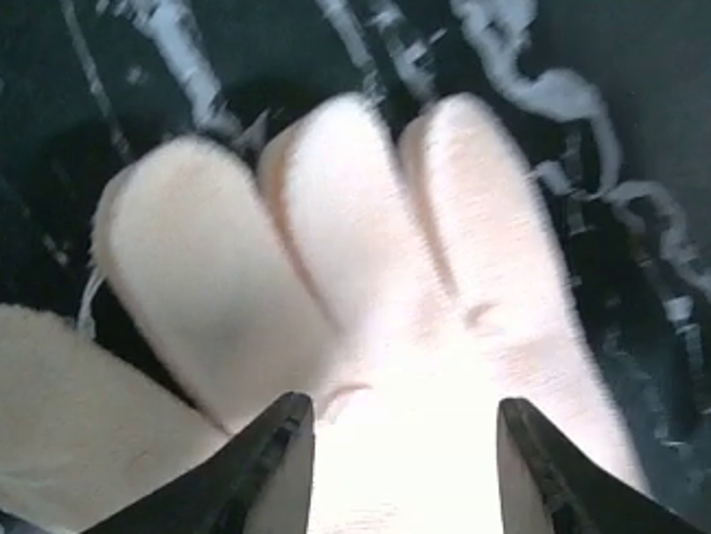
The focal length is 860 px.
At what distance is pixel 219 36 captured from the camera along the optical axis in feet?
0.583

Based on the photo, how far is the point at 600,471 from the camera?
10.4 cm

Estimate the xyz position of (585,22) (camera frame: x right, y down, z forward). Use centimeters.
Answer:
(5.9, -6.2, 21.8)

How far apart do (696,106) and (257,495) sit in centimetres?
18.9

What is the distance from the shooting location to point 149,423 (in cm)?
16.3

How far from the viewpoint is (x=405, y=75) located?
0.645 feet

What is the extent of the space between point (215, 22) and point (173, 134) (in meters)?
0.024

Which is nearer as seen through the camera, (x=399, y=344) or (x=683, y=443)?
(x=399, y=344)

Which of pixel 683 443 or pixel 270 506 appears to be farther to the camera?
pixel 683 443

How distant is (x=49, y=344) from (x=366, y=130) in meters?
0.075

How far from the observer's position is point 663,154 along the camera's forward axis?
0.761 feet

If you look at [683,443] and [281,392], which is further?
[683,443]

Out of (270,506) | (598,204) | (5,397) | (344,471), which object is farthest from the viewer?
(598,204)

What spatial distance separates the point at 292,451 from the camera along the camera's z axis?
12.3 centimetres

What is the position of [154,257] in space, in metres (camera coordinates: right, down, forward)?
(-0.037, -0.002, 0.161)

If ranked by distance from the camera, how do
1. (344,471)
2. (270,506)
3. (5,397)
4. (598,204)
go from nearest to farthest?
(270,506), (5,397), (344,471), (598,204)

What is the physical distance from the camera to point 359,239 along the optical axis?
179mm

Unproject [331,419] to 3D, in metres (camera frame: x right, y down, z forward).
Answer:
(-0.005, 0.031, 0.176)

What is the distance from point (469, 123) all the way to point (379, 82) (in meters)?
0.022

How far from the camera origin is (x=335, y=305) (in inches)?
6.96

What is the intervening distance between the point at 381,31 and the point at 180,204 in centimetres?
6.4

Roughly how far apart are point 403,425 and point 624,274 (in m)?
0.083

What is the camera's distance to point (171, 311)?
0.163 metres
